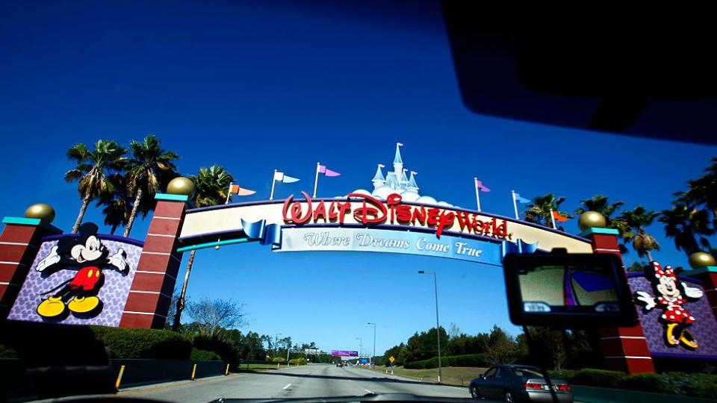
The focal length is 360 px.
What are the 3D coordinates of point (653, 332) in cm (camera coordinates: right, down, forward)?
(1446, 641, 1773)

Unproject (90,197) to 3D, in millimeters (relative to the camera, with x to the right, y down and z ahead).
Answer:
(-20389, -313, 27594)

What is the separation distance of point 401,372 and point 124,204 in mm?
50174

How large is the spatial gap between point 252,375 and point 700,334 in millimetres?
26070

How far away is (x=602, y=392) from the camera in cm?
1487

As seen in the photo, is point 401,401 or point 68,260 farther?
point 68,260

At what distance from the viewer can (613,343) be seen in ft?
56.2

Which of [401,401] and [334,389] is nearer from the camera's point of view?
[401,401]

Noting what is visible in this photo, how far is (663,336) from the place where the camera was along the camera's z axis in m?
17.7

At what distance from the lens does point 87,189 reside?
27.2 meters

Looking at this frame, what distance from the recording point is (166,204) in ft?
63.8

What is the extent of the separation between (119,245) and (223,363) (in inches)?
437

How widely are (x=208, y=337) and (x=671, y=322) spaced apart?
26.8 meters

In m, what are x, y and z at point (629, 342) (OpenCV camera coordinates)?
(12.56, 6.55, 16.77)

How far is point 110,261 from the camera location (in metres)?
17.4

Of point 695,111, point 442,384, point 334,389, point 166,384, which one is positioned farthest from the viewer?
point 442,384

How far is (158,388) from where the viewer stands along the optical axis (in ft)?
41.2

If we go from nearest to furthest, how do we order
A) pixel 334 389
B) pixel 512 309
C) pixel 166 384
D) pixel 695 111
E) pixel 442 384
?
pixel 512 309
pixel 695 111
pixel 166 384
pixel 334 389
pixel 442 384

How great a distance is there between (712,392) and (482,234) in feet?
36.0

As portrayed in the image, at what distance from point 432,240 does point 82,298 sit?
1728 cm

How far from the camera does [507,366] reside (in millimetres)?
11680

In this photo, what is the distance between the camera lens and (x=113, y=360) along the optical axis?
11.6 m
